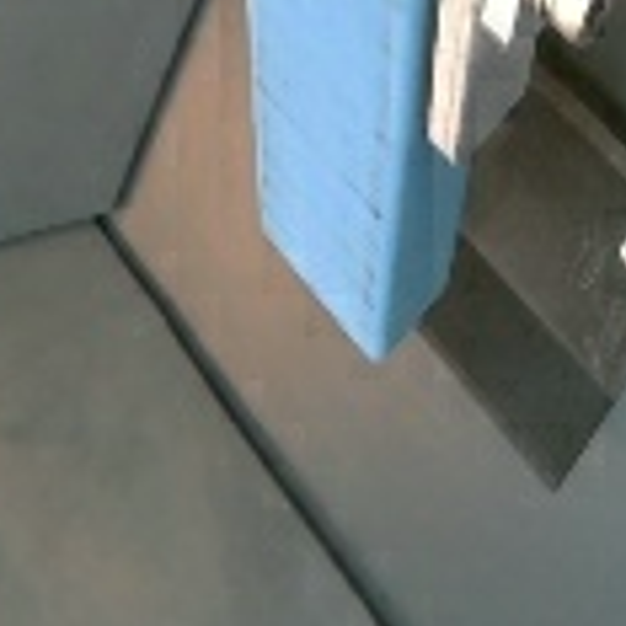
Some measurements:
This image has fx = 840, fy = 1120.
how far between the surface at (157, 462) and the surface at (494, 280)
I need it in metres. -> 0.200 m
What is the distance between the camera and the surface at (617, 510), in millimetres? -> 371 mm
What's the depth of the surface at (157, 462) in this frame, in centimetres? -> 46.4 cm
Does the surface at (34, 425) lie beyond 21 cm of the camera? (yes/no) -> yes
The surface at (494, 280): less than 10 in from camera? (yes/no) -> no
